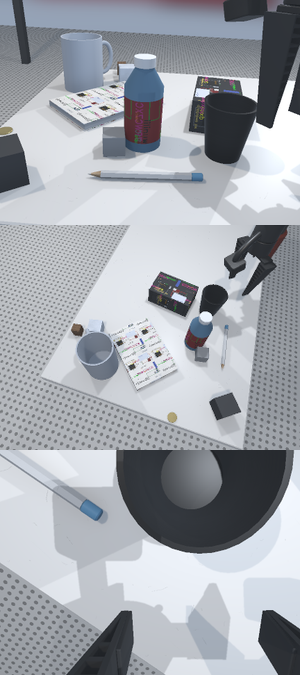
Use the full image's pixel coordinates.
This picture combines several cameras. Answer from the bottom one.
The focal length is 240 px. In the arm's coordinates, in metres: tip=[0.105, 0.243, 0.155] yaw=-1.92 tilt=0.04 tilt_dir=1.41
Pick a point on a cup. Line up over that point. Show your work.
Cup: pixel (203, 494)
Where the gripper would land: (188, 568)
Error right in the image ≈ 0.009 m
Error up in the image ≈ 0.061 m
Image right, in the arm's axes = (cos(yaw), sin(yaw)) = (cos(-1.92), sin(-1.92)) = (-0.342, -0.940)
Image up, in the arm's axes = (-sin(yaw), cos(yaw)) = (0.940, -0.342)
Move = error right * image right + error up * image up = 0.009 * (-0.342, -0.940) + 0.061 * (0.940, -0.342) = (0.054, -0.029) m
New position = tip + move = (0.105, 0.243) + (0.054, -0.029) = (0.159, 0.214) m
Length of the move = sqrt(0.054^2 + (-0.029)^2) = 0.061 m
Lined up before the move (within 0.02 m)? 0.061 >= 0.02, so no
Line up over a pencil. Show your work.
Pencil: pixel (51, 482)
Where the gripper would land: (188, 568)
Error right in the image ≈ -0.102 m
Error up in the image ≈ 0.068 m
Image right, in the arm's axes = (cos(yaw), sin(yaw)) = (cos(-1.92), sin(-1.92)) = (-0.342, -0.940)
Image up, in the arm's axes = (-sin(yaw), cos(yaw)) = (0.940, -0.342)
Move = error right * image right + error up * image up = -0.102 * (-0.342, -0.940) + 0.068 * (0.940, -0.342) = (0.099, 0.073) m
New position = tip + move = (0.105, 0.243) + (0.099, 0.073) = (0.204, 0.316) m
Length of the move = sqrt(0.099^2 + 0.073^2) = 0.123 m
Lined up before the move (within 0.02 m)? 0.123 >= 0.02, so no
